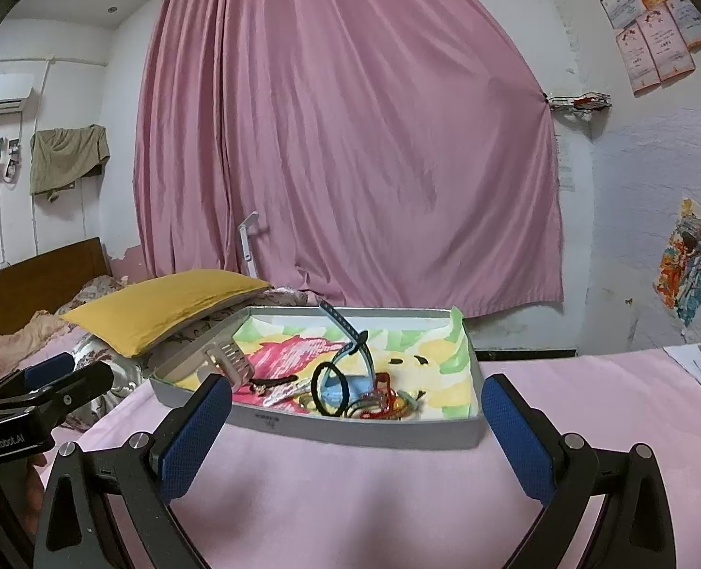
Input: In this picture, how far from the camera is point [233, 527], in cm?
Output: Depth: 14.5 centimeters.
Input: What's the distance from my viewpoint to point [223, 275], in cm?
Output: Roughly 93.7 centimeters from the viewpoint.
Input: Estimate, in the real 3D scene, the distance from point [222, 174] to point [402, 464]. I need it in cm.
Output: Roughly 158.1 centimeters.
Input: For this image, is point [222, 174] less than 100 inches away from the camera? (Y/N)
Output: Y
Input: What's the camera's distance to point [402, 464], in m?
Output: It's roughly 0.203 meters from the lens.
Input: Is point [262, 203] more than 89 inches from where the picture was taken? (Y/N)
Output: N
